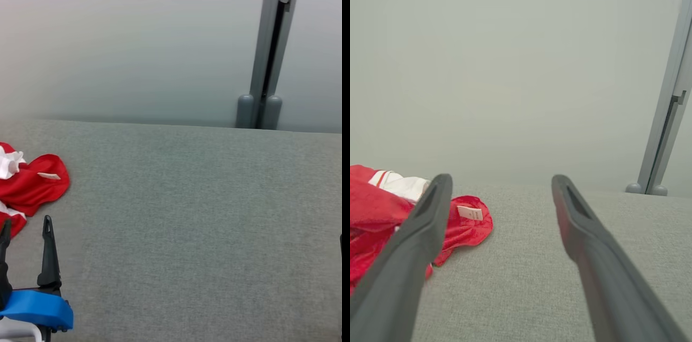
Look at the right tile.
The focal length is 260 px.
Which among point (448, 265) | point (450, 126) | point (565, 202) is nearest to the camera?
point (565, 202)

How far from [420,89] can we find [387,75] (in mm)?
100

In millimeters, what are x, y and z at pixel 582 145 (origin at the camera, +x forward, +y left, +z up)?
(719, -166, 69)

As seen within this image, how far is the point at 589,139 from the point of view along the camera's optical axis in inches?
27.92

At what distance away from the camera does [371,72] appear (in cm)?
70.4

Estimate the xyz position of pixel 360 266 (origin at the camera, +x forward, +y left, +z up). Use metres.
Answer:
(0.258, 0.163, -0.098)

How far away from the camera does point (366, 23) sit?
25.47 inches

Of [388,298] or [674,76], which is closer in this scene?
[388,298]

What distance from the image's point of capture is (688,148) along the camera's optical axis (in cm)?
68.8

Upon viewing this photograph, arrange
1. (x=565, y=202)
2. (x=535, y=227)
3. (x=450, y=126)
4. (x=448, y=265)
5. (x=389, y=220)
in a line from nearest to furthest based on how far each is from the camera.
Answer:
(x=565, y=202)
(x=389, y=220)
(x=448, y=265)
(x=535, y=227)
(x=450, y=126)

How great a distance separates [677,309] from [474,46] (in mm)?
648

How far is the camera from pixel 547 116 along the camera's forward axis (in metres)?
0.697

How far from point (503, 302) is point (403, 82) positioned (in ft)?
2.171

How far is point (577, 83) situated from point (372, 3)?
1.832ft

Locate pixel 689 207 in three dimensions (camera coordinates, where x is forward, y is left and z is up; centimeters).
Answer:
(42.8, -27.1, -6.0)

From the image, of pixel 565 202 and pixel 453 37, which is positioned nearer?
pixel 565 202

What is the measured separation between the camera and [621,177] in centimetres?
74.6

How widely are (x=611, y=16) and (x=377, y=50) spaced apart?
0.599 metres

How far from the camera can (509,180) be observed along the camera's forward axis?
31.20 inches

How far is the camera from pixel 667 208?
1.382 ft

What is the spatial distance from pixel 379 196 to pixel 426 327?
0.129m

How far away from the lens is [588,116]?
26.92 inches

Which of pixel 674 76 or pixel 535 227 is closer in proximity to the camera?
pixel 535 227
